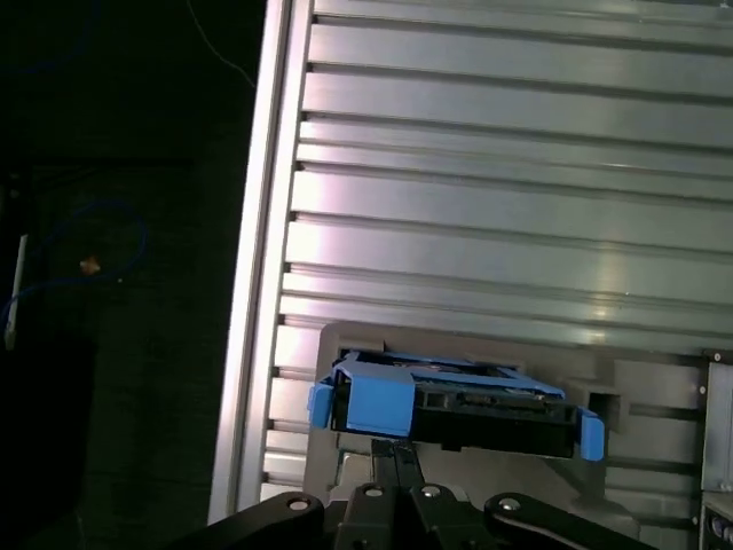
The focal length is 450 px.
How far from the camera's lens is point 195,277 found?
1.156 metres

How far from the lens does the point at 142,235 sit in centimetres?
117.1

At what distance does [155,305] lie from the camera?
115.7 cm

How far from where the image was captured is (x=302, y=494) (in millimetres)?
111

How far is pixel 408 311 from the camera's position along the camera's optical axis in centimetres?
34.3

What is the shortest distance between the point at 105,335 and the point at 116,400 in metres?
0.169

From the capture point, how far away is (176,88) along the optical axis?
119.8cm

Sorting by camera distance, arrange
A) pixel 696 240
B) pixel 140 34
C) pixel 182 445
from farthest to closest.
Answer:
pixel 140 34 > pixel 182 445 > pixel 696 240

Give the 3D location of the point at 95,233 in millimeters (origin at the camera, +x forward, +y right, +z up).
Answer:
(1175, -709, 123)

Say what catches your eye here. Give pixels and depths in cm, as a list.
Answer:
- disk (458, 401): 18.7 cm
- table (515, 172): 34.6 cm
- holder (641, 384): 33.4 cm

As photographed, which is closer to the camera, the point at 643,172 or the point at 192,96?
the point at 643,172

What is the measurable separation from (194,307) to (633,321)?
1.037 m

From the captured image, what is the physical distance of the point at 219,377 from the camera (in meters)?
1.138

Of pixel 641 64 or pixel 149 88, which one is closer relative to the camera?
pixel 641 64

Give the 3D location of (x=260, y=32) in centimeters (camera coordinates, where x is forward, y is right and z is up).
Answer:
(120.3, -28.4, 66.2)

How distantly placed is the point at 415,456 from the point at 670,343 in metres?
0.281

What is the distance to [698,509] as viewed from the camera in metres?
0.322

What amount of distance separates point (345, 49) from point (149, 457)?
113.2 centimetres
